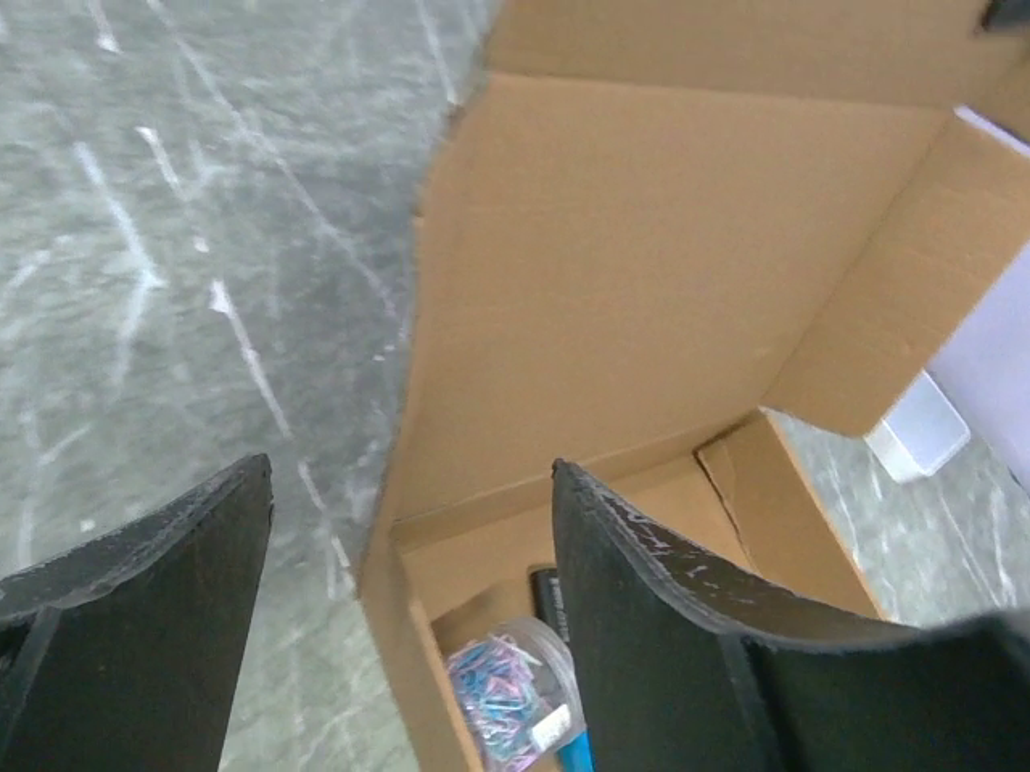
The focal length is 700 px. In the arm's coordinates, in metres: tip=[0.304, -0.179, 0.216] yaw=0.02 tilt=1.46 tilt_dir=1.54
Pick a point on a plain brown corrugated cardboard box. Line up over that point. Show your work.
Plain brown corrugated cardboard box: pixel (728, 221)
Spot straight below the gripper: (242, 650)
Error right in the picture ~ 0.138 m
Error up in the picture ~ 0.144 m
Picture right, in the arm's axes = (cos(yaw), sin(yaw)) = (cos(0.02), sin(0.02)) = (1.000, 0.020)
Picture up, in the arm's axes = (-sin(yaw), cos(yaw)) = (-0.020, 1.000)
Move = error right * picture right + error up * picture up = 0.138 * (1.000, 0.020) + 0.144 * (-0.020, 1.000) = (0.135, 0.147) m
New position = tip + move = (0.304, -0.179) + (0.135, 0.147) = (0.439, -0.032) m
Length of the move = sqrt(0.135**2 + 0.147**2) = 0.200 m
Already lined up (within 0.02 m)? 0.200 >= 0.02, so no
